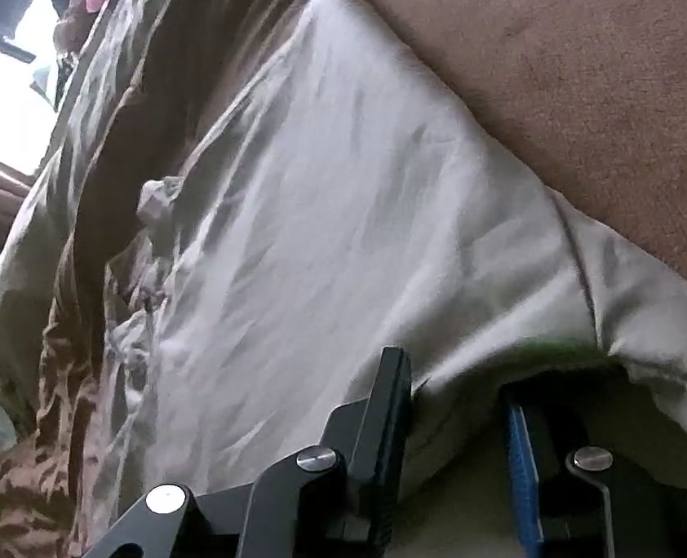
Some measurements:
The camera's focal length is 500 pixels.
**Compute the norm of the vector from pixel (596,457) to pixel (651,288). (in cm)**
Roughly 3.4 centimetres.

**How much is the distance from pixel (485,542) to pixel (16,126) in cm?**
Roughly 198.7 centimetres.

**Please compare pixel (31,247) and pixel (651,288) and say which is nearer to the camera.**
Pixel (651,288).

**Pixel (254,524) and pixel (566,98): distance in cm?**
Roughly 13.5 centimetres.

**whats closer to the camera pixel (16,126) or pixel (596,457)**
Pixel (596,457).

